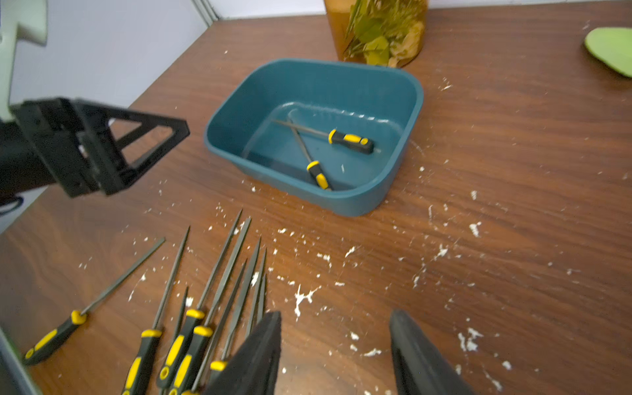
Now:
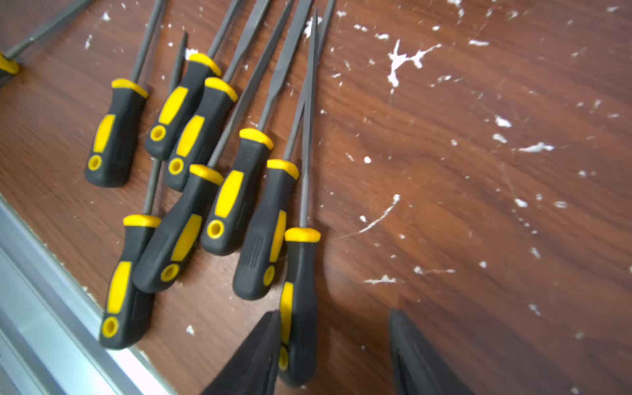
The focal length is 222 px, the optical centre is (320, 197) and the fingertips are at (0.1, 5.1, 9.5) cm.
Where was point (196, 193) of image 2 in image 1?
out of view
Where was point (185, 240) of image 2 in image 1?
out of view
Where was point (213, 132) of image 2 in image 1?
[196, 364]
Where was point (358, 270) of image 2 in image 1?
out of view
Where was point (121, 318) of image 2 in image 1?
out of view
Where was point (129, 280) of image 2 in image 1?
out of view
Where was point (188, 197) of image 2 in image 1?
out of view
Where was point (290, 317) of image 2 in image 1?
out of view
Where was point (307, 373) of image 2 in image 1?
out of view
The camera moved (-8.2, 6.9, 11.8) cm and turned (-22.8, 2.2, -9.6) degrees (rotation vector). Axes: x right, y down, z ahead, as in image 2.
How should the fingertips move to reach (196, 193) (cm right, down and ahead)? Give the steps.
Match in image 1: out of view, so can't triangulate
Estimated depth ≈ 11.2 cm
Right of the camera = (x − centre x) × depth / focal length = (196 − 320) × 11.2 / 222 = -6.3 cm
Down from the camera = (y − centre y) × depth / focal length = (193 − 197) × 11.2 / 222 = -0.2 cm
Offset = (right, down, depth) − fingertips = (-6.3, -0.2, 11.2) − (0.1, 5.1, 9.5) = (-6.4, -5.3, 1.7) cm
Is that point where the fingertips would close? no
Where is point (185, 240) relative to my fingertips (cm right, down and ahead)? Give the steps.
Match in image 1: out of view, so can't triangulate
Estimated depth ≈ 11.0 cm
Right of the camera = (x − centre x) × depth / focal length = (185 − 320) × 11.0 / 222 = -6.7 cm
Down from the camera = (y − centre y) × depth / focal length = (240 − 197) × 11.0 / 222 = 2.1 cm
Offset = (right, down, depth) − fingertips = (-6.7, 2.1, 11.0) − (0.1, 5.1, 9.5) = (-6.8, -3.0, 1.5) cm
Is that point where the fingertips would close? no
